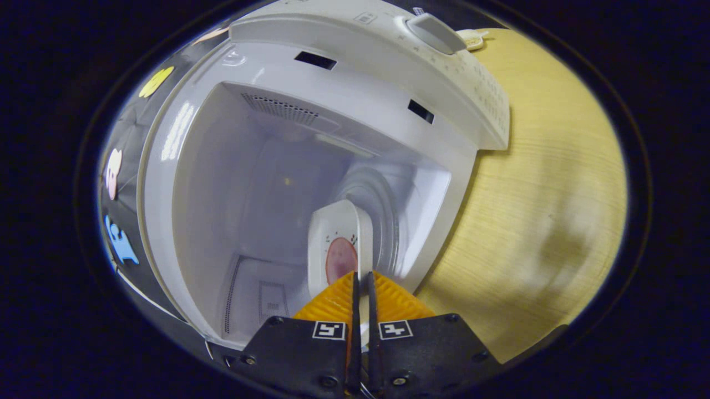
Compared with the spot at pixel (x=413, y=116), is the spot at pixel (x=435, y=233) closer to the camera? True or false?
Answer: False.
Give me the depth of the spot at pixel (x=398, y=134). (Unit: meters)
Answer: 0.105
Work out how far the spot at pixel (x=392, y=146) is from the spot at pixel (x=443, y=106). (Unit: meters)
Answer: 0.053
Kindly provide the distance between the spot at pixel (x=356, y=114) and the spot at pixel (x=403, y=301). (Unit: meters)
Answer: 0.130
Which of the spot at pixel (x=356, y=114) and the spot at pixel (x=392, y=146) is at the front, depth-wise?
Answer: spot at pixel (x=356, y=114)
